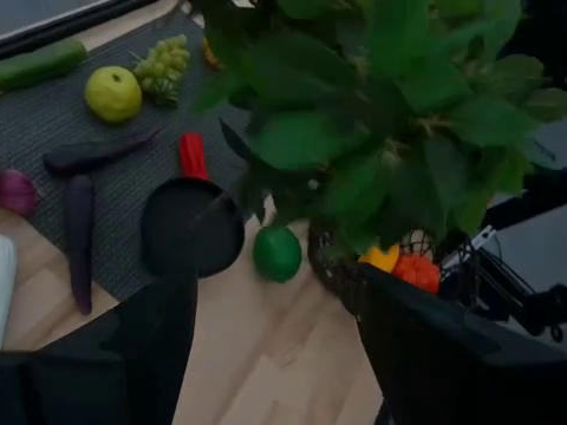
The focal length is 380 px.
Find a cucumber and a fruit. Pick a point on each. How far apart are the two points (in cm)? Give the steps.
Cucumber: at (30, 69), depth ≈ 50.1 cm
Fruit: at (113, 90), depth ≈ 51.0 cm
Offset in the image plane ≈ 11.2 cm
Depth offset = 51.0 - 50.1 = 0.9 cm
Distance = sqrt(offset in the image plane^2 + depth offset^2) = sqrt(11.2^2 + 0.9^2) = 11.2 cm
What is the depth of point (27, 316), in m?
0.41
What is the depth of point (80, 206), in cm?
44.8
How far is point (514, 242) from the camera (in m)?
2.50
